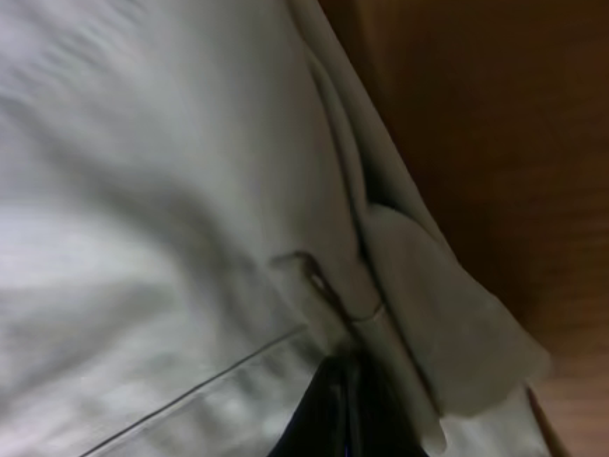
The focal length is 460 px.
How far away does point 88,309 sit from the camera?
13.0 centimetres

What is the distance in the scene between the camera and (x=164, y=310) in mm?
123

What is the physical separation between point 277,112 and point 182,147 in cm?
2.6

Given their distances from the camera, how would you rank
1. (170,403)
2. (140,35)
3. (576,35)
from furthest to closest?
(170,403), (140,35), (576,35)

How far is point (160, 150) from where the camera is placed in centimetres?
11.3

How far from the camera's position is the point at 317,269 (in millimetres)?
105

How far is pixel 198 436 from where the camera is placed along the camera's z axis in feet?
0.429

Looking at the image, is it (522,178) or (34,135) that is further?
(34,135)

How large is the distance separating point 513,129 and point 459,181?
0.015 m

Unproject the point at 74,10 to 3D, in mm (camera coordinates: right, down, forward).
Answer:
(-53, -51, 109)

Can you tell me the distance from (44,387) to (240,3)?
0.123m

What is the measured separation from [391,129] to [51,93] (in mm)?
84

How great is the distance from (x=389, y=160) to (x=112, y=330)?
3.50 inches

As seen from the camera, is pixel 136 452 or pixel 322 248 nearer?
pixel 322 248

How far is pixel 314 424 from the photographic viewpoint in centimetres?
6.5

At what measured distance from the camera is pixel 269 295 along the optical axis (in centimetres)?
11.3

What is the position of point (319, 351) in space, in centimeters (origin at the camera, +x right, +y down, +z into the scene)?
(0.4, 3.0, 11.2)

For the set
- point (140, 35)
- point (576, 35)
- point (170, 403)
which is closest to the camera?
point (576, 35)

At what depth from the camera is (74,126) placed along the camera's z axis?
11.7cm

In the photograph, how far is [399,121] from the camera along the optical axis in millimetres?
97

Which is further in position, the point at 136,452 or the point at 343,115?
the point at 136,452

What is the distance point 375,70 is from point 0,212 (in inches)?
4.19

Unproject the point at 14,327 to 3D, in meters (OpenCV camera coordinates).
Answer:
(-0.084, 0.029, 0.140)
